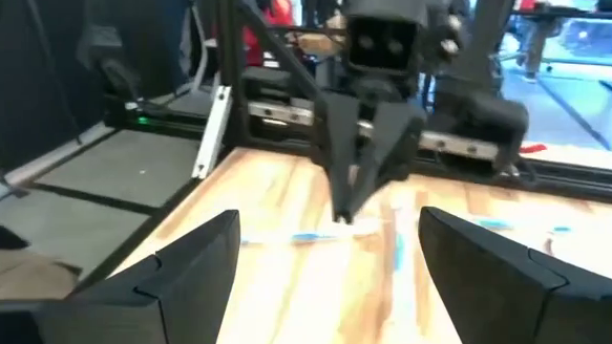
(1) How far from the camera would you say point (547, 278) is? Report lengths in metres.
Solution: 0.06 meters
(2) How far from the camera would you say point (68, 121) is? Report lengths in metres.
Solution: 2.29 meters
(3) How far from the camera would you say point (235, 202) is? Report lengths in metres.
Solution: 0.46 meters
(4) How far from the camera would you say point (537, 46) is? Report lengths in metres.
Solution: 3.45 meters
